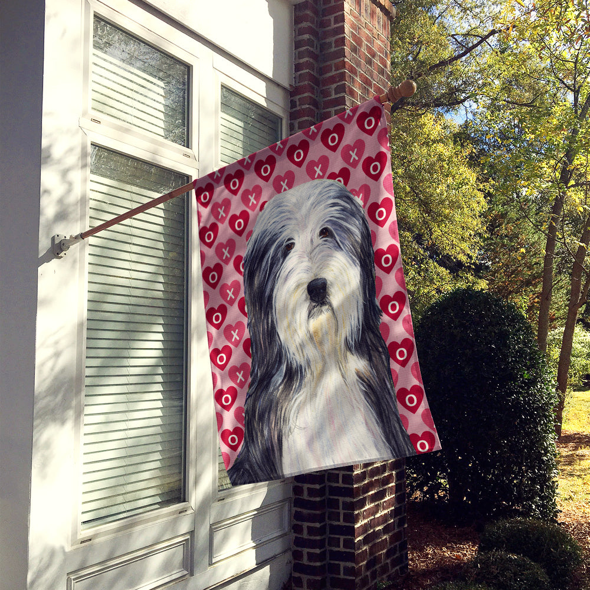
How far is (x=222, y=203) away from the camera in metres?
2.70

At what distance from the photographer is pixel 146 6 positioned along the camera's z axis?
350 centimetres

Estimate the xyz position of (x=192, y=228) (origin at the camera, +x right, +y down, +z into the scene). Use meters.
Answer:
(-0.65, -0.42, 3.74)

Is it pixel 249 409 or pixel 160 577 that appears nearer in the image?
pixel 249 409

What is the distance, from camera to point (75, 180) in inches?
118

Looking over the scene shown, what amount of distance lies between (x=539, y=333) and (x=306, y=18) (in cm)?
887

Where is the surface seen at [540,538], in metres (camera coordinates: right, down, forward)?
(1.88, 1.87, 4.56)

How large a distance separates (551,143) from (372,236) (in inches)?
264

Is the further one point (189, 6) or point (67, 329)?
point (189, 6)

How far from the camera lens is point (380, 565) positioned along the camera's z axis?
4.56m

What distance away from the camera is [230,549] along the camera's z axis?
3.87 metres

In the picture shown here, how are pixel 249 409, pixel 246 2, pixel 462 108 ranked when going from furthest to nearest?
pixel 462 108, pixel 246 2, pixel 249 409

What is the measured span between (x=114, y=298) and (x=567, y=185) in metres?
8.59

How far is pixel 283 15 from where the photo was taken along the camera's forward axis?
184 inches

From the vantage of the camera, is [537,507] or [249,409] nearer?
[249,409]

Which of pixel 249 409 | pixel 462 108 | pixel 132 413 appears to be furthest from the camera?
pixel 462 108

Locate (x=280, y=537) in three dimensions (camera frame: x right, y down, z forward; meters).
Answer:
(-0.11, 1.78, 4.36)

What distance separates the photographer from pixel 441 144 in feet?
38.3

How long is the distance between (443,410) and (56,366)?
417 cm

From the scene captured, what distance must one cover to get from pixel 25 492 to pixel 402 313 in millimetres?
1874

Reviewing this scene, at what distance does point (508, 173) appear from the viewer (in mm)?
8805

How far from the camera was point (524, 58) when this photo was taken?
30.6 ft

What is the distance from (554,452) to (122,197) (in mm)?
5076
